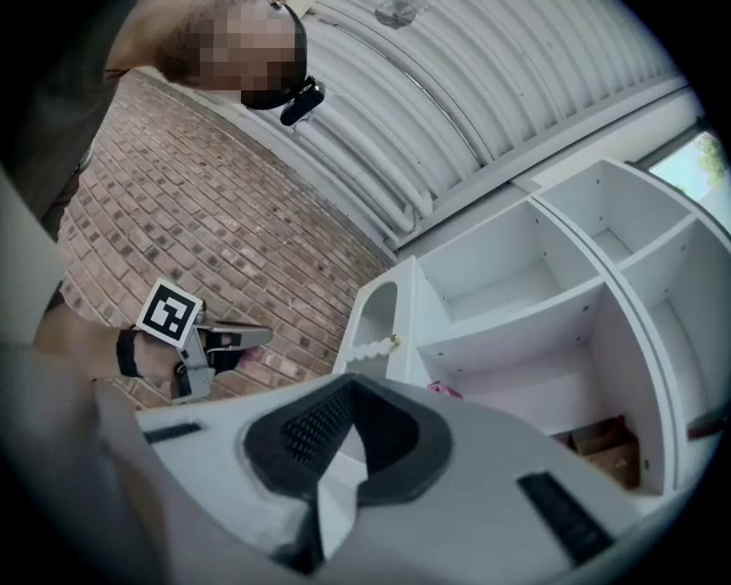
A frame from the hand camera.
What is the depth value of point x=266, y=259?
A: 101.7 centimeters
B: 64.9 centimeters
B
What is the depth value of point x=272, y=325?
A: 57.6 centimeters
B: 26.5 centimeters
A
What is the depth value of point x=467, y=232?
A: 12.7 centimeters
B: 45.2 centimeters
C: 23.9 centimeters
B
